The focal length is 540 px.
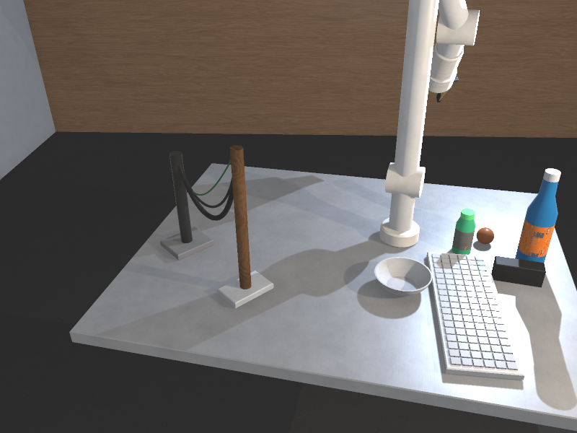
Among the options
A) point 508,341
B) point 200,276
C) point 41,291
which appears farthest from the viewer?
point 41,291

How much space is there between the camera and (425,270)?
1146 mm

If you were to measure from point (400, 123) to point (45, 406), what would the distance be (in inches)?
62.63

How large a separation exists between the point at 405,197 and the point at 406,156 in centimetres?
10.1

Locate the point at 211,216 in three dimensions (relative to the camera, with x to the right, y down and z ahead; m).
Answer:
(-0.162, -0.001, 1.134)

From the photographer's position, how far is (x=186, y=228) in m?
1.252

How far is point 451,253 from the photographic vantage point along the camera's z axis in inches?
48.21

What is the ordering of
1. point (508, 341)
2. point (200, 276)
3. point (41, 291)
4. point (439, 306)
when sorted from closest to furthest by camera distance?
point (508, 341) → point (439, 306) → point (200, 276) → point (41, 291)

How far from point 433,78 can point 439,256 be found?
1.391 ft

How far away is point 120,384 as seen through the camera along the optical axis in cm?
198.0

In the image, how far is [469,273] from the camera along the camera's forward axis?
1.156 m

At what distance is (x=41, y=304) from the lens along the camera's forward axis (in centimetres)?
237.5

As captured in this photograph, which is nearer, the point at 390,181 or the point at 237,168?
the point at 237,168

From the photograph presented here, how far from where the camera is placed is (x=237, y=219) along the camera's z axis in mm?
1035

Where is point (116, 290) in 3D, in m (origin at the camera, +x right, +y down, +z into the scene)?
(-0.367, 0.158, 1.146)

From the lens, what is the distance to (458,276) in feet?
3.764

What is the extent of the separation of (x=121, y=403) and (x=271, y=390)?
534mm

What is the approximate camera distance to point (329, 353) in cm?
98.1

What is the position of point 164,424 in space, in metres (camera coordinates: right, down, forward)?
(-0.423, 0.708, 1.826)

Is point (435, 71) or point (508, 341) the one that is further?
point (435, 71)

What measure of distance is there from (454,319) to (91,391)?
1454 millimetres

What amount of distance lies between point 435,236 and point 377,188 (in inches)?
10.77

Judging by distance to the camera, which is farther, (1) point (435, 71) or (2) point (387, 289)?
(1) point (435, 71)
